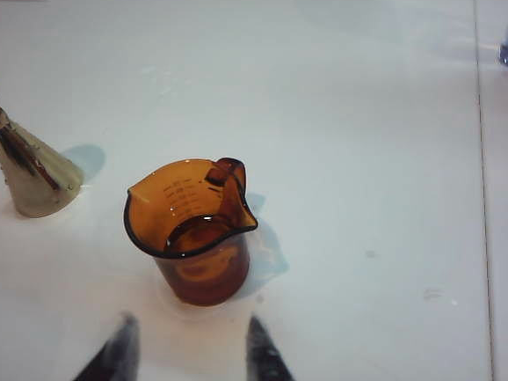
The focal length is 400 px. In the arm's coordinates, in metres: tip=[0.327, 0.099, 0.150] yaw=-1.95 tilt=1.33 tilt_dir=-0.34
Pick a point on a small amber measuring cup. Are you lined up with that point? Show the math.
Small amber measuring cup: at (195, 238)
Where the gripper would land, going straight down: below the picture
Error right in the picture ~ -0.030 m
Error up in the picture ~ 0.092 m
Picture right, in the arm's axes = (cos(yaw), sin(yaw)) = (cos(-1.95), sin(-1.95)) = (-0.370, -0.929)
Picture up, in the arm's axes = (-sin(yaw), cos(yaw)) = (0.929, -0.370)
Move = error right * picture right + error up * picture up = -0.030 * (-0.370, -0.929) + 0.092 * (0.929, -0.370) = (0.097, -0.006) m
Goal = tip + move = (0.327, 0.099) + (0.097, -0.006) = (0.424, 0.093) m
Distance to move = sqrt(0.097**2 + (-0.006)**2) = 0.097 m
Lined up (within 0.02 m)? 0.097 >= 0.02, so no
